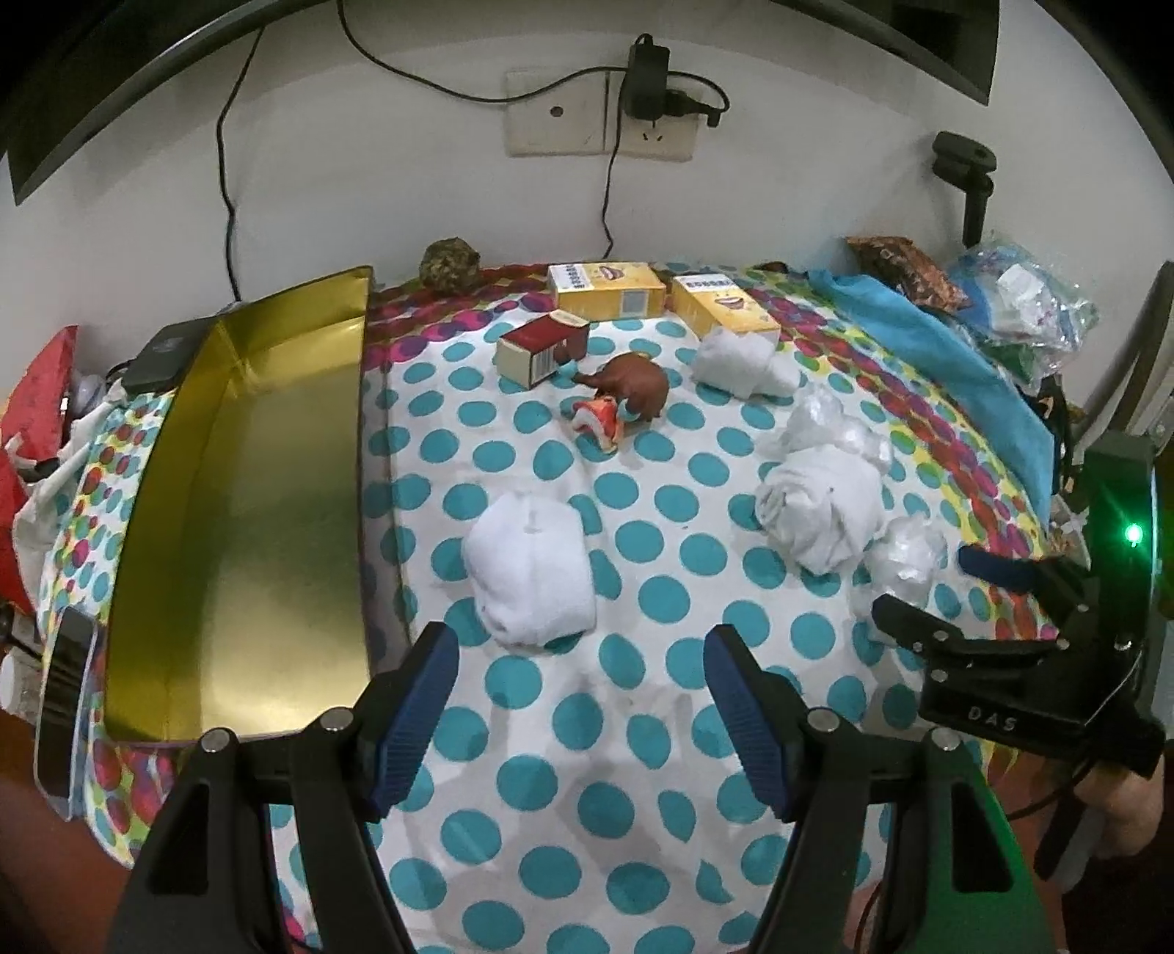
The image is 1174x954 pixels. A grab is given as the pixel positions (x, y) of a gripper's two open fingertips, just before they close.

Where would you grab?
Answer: [[561, 390], [636, 464]]

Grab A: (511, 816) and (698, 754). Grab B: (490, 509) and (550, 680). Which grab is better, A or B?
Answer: B

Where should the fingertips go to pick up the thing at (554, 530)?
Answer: [[447, 566], [624, 622]]

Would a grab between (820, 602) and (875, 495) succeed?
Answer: Yes

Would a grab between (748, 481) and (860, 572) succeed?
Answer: Yes

